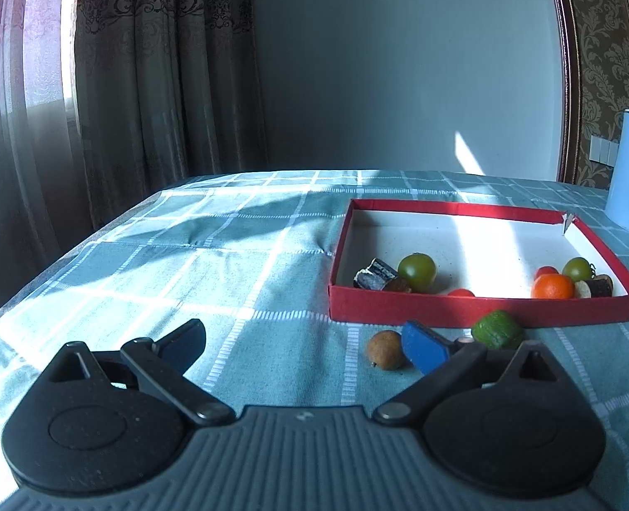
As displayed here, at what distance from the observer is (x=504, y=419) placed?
51 mm

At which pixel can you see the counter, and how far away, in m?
(230, 275), 0.295 m

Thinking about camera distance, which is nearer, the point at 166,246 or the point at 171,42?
the point at 166,246

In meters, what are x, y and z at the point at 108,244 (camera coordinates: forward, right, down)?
(0.364, -0.288, -0.014)

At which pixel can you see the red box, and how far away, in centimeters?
(458,310), 20.2 centimeters

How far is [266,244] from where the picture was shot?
34.8 cm

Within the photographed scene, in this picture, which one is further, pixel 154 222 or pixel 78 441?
pixel 154 222

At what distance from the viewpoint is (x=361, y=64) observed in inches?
39.28

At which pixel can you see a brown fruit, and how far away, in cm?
(386,349), 17.8 cm

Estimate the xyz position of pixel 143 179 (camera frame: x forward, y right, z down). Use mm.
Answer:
(788, -498, -221)

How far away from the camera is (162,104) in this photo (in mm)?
723

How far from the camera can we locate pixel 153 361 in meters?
0.08

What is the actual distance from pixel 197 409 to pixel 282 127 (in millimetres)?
1310

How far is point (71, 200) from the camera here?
608 mm

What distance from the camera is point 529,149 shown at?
87.6cm

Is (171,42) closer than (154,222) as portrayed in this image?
No

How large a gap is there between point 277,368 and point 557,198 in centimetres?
61.8

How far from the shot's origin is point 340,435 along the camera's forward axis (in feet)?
0.18

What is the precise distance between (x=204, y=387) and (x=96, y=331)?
127 mm

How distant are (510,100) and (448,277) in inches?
38.60
